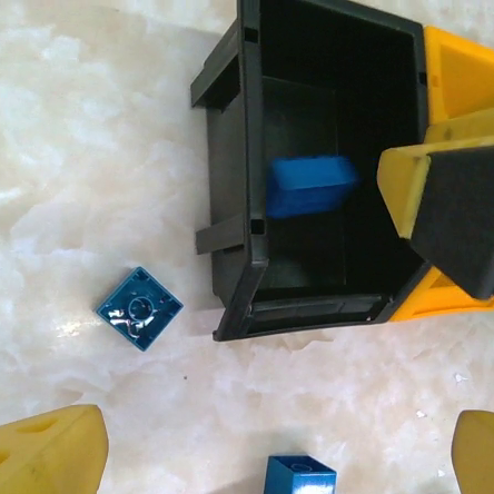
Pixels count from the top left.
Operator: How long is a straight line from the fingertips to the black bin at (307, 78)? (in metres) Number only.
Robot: 0.262
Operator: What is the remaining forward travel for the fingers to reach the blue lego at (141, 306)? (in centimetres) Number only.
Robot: 13.0
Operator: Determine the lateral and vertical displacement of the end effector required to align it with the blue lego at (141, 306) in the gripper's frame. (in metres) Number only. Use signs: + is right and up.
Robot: [-0.073, -0.047]
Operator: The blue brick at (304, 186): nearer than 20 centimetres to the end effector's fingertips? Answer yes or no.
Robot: Yes.
